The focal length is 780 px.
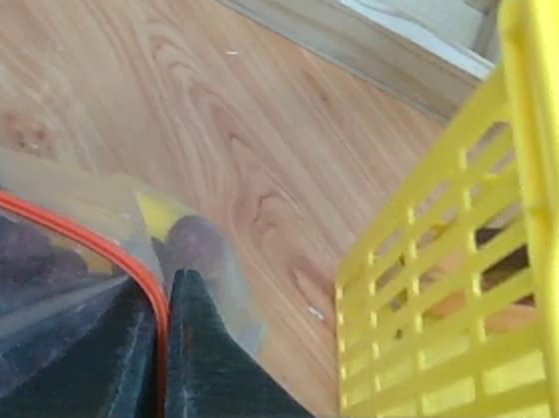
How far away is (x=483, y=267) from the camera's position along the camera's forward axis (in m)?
0.27

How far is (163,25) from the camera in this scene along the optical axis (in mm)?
461

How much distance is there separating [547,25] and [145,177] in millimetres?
251

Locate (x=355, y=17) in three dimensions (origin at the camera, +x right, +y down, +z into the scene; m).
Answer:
(0.043, -0.110, 0.449)

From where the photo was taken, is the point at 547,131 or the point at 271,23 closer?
the point at 547,131

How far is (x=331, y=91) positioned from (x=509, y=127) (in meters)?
0.24

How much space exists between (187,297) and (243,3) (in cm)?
37.5

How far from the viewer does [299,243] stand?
1.449ft

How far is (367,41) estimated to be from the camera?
0.46m

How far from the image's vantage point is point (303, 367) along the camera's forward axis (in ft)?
1.37

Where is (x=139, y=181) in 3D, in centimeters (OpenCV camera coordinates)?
(-7.6, -1.5, 41.8)

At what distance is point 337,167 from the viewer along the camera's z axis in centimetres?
46.7

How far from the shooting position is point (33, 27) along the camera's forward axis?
1.419ft

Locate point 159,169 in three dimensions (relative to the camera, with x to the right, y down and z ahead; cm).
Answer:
(-6.7, -2.2, 42.8)

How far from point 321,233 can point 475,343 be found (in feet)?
0.62

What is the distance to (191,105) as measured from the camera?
44.9 cm

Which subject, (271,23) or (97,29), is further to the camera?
(271,23)

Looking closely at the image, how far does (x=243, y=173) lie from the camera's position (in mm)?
445

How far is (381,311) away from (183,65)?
193mm

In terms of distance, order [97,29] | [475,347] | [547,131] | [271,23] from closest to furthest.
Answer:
[547,131]
[475,347]
[97,29]
[271,23]

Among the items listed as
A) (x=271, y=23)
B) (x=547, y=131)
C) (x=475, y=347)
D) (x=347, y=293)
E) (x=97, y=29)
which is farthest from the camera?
(x=271, y=23)

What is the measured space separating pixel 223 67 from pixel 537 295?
11.65 inches
